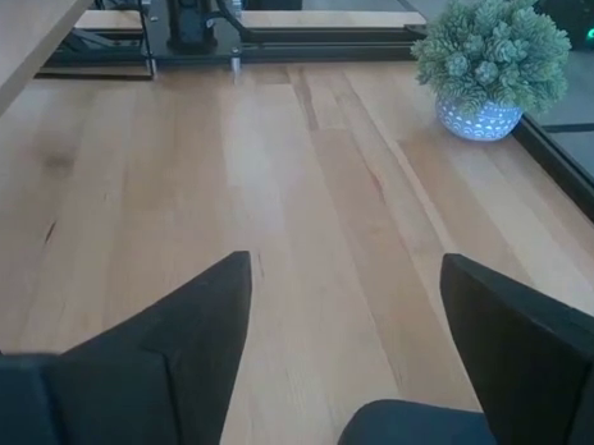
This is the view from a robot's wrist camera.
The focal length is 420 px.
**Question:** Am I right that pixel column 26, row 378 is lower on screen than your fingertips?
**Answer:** yes

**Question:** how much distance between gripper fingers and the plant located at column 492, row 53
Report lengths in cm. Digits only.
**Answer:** 36.4

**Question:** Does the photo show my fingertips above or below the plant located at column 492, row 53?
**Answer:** below

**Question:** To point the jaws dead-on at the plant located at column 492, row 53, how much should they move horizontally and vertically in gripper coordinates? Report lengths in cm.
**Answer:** right 16.3, then up 6.0

